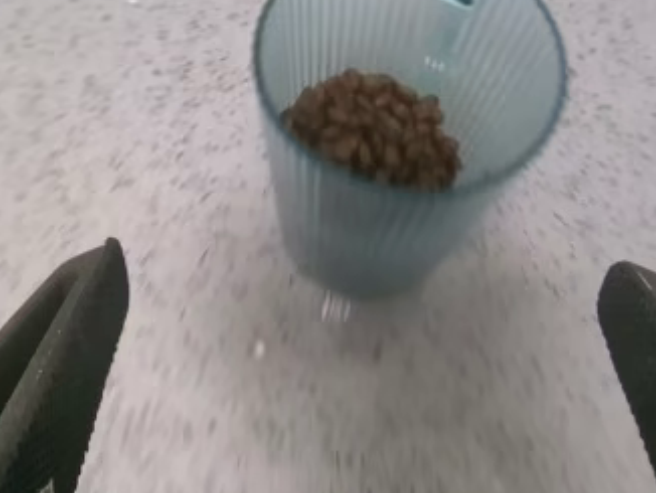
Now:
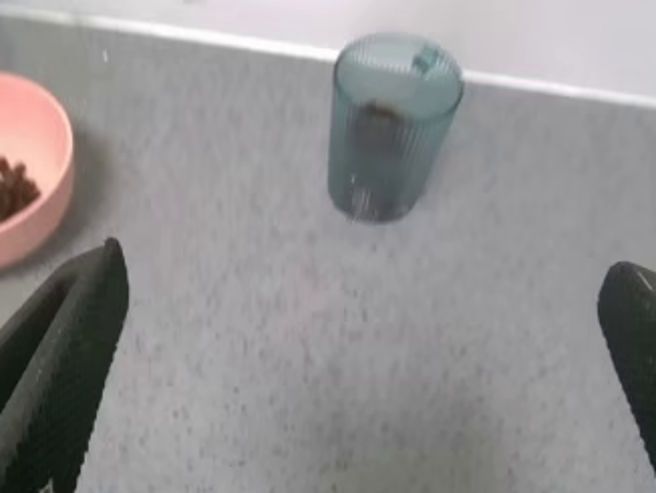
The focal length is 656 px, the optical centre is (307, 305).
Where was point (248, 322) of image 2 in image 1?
out of view
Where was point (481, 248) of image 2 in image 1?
[573, 321]
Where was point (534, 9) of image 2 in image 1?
out of view
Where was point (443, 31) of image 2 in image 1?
out of view
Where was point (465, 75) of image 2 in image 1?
out of view
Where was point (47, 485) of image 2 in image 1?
on the gripper
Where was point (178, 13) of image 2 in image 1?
out of view
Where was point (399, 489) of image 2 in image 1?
out of view
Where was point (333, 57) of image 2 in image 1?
out of view
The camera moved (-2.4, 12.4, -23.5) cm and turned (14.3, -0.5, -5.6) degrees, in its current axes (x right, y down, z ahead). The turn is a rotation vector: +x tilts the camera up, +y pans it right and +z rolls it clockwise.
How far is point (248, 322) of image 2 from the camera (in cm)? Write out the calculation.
Match in image 1: out of view, so can't triangulate
Estimated depth ≈ 44.1 cm
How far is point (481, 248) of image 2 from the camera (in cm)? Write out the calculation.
Match in image 1: (573, 321)
Lens distortion: small
Without the rotation = (573, 321) rotated by (-14.3, 0.5, 5.6) degrees = (580, 518)
Parallax in y = 518 - 248 = 270 px
Pixels from centre = 518 - 305 = 213 px
Depth = (focal length * move down - pixels from centre * move ahead) / parallax = (656 * 12.4 - 213 * (-23.5)) / 270 = (8134.4 - (-5005.5)) / 270 = 13139.9 / 270 = 48.7 cm
